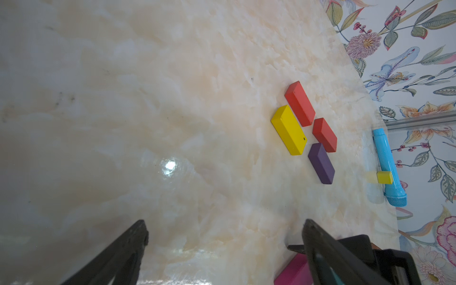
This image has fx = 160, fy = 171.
On which side, left or right, of the fingers is the yellow brick near (285, 124)?
right
For a straight-on approach to the magenta block near (295, 275), what lateral and vertical repositioning does the gripper need first (mm)? Use signs: + is right and up.
[75, -112]
Fingertips to the purple brick near (322, 164): how far (mm)?
213
Should the gripper go up or down in the onboard camera view so it's aimed squarely at the yellow brick near (285, 124)?
up
How far is it, along the gripper's heading, from the fingertips to the yellow brick near (285, 124) (mm)?
127
